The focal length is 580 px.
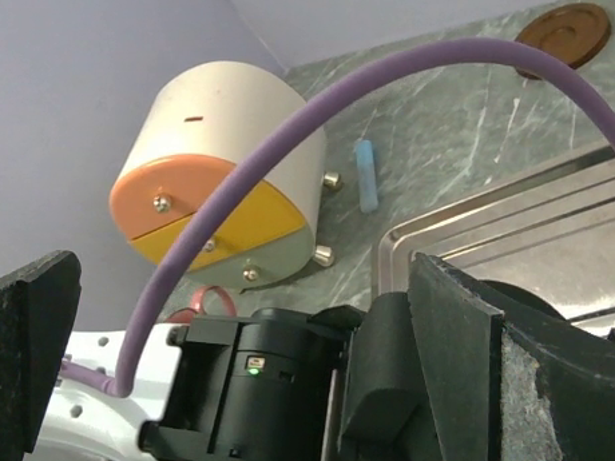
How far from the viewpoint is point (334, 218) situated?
30.50 inches

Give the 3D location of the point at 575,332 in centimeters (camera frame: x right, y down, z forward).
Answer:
(4.3, 1.6, 9.8)

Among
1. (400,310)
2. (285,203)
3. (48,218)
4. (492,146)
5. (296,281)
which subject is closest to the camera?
(400,310)

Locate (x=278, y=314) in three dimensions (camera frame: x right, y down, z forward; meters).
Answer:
(-0.014, 0.039, 0.274)

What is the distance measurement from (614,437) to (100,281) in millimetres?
892

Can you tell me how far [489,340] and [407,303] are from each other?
0.097 meters

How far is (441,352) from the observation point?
0.411 ft

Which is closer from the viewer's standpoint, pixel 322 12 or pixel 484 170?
pixel 484 170

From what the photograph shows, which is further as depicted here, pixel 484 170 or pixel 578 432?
pixel 484 170

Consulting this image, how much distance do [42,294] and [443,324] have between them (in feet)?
0.283

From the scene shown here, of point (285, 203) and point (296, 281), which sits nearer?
point (285, 203)

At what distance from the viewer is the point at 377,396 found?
0.188 metres

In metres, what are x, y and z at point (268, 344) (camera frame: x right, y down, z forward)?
(-0.018, 0.049, 0.256)

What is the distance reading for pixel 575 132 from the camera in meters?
0.610

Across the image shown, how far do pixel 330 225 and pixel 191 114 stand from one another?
243mm

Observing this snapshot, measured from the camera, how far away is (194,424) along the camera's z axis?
0.810 ft

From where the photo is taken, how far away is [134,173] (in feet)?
2.027

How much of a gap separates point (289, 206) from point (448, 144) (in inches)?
8.89

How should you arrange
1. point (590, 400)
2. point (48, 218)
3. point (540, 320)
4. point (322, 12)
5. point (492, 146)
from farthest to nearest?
point (322, 12), point (48, 218), point (492, 146), point (540, 320), point (590, 400)

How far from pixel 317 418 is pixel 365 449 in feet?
0.098

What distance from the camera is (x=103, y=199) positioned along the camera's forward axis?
0.882 metres

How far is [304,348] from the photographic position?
0.258 metres

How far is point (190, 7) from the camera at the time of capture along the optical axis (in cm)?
98.0
